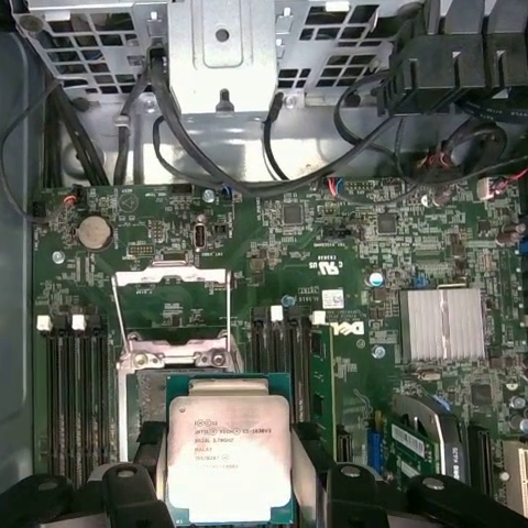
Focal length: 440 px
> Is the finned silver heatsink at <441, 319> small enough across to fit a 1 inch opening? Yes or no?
no
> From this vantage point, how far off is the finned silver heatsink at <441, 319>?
Roughly 10 inches.
